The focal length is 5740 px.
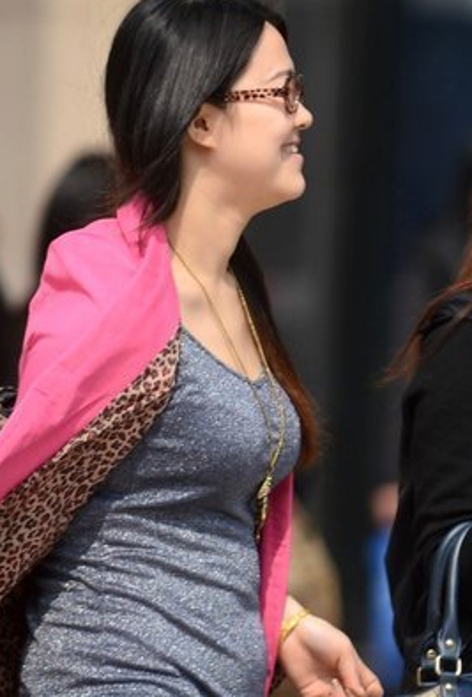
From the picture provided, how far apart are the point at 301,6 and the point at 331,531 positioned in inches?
84.1

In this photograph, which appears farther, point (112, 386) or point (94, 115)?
point (94, 115)

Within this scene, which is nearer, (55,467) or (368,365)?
(55,467)

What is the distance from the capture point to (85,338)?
23.8 ft

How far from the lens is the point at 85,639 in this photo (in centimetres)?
731

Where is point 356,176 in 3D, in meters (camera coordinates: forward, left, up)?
(22.88, -0.48, 0.69)

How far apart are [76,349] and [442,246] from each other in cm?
1024

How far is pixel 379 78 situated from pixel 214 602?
15.7 meters

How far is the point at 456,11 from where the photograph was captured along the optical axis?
23.0 meters

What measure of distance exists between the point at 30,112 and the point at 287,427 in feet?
50.1

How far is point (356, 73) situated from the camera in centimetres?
2283

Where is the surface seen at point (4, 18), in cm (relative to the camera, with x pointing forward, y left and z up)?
(2311, 93, 133)

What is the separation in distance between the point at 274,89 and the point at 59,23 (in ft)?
50.1

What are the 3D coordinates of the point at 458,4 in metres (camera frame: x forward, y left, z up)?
(23.01, -0.89, 1.38)

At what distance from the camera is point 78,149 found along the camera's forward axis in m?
22.8

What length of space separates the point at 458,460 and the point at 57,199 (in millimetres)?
3532

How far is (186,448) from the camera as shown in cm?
740

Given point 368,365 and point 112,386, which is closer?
point 112,386

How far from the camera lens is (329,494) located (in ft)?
75.2

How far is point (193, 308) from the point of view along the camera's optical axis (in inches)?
300

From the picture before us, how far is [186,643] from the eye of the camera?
289 inches
